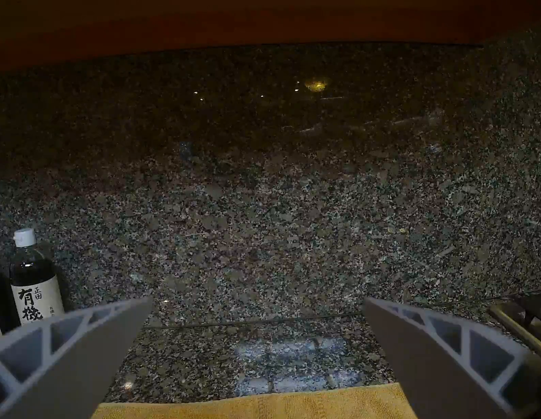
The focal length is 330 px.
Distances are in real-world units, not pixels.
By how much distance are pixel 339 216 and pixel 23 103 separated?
1.777ft

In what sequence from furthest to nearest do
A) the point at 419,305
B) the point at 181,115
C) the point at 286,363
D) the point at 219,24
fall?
the point at 419,305 > the point at 181,115 > the point at 286,363 > the point at 219,24

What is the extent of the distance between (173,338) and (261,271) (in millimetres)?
183

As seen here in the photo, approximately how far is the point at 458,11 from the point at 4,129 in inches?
27.01

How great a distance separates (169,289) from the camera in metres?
0.546

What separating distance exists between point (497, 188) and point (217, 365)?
1.815ft

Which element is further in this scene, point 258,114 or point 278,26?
point 258,114

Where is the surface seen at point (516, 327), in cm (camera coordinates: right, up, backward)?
(40.0, -18.9, -49.2)

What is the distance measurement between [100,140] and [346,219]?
0.413 m

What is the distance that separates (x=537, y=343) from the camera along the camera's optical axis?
44.5cm

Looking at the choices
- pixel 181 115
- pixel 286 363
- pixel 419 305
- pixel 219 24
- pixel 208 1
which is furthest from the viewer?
pixel 419 305

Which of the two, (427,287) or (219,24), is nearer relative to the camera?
(219,24)

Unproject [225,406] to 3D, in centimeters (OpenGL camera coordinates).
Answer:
(-5.2, -23.8, -37.8)

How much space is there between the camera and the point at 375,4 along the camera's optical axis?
0.365m

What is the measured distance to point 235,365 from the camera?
0.458 m

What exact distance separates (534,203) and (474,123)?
0.665 feet

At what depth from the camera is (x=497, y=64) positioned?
520 millimetres

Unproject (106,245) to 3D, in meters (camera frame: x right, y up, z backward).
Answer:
(-0.268, -0.059, -0.522)

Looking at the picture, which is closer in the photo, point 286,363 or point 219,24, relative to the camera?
point 219,24

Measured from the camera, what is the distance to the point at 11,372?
6.5 cm

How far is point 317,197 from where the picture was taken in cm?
53.7

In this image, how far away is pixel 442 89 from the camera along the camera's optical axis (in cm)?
52.1

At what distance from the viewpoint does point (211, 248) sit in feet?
1.766
